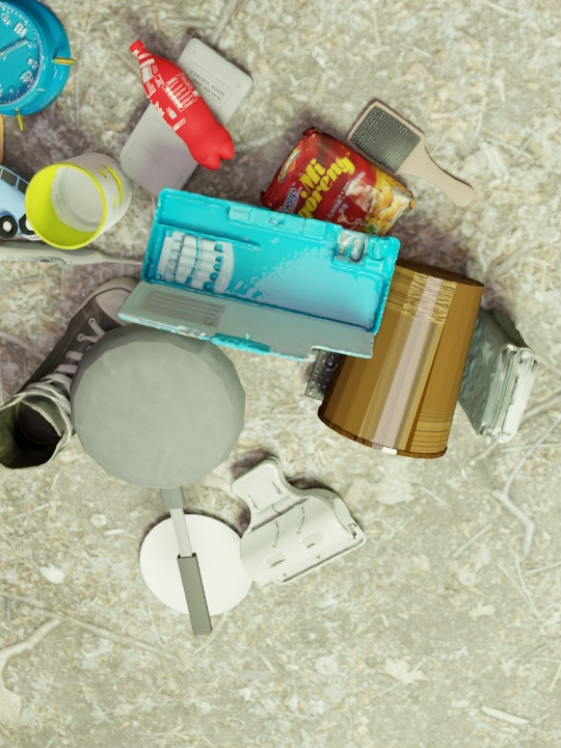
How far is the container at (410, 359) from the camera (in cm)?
93.3
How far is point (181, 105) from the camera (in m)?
0.90
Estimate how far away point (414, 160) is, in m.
0.91
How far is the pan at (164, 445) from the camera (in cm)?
96.7
